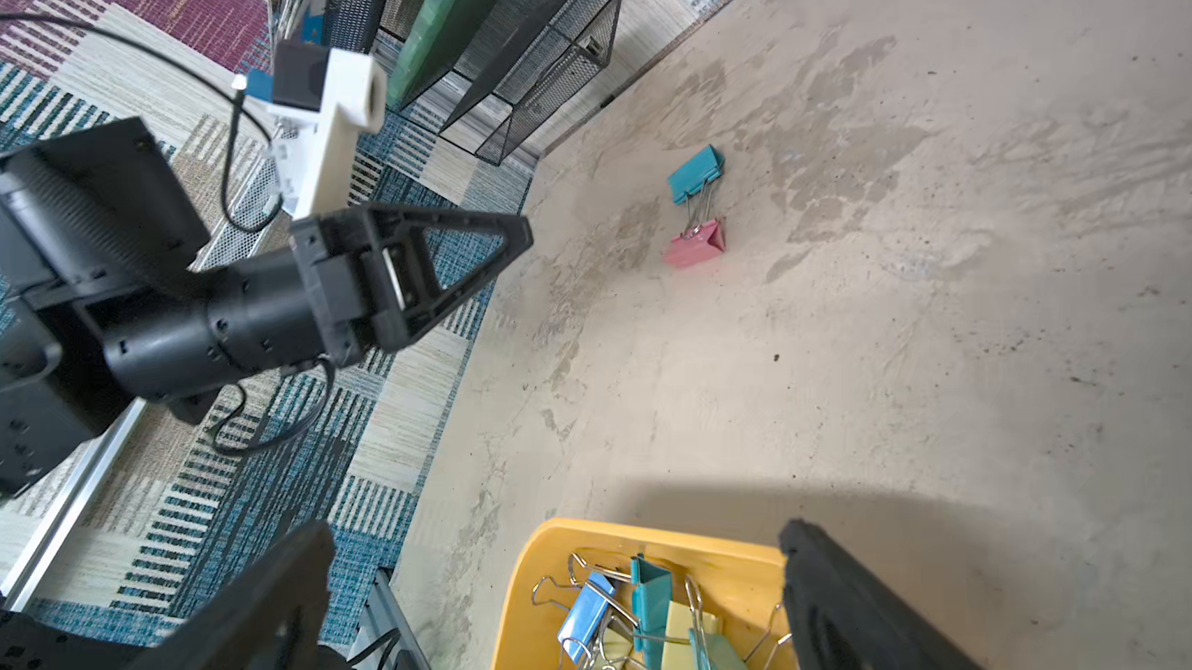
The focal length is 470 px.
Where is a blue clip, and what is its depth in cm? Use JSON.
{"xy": [700, 169], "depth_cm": 42.2}
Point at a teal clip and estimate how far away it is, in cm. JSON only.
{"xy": [654, 579], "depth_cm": 26.2}
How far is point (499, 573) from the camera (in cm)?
45.8
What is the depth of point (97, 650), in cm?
34.2
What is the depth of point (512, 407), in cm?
58.1
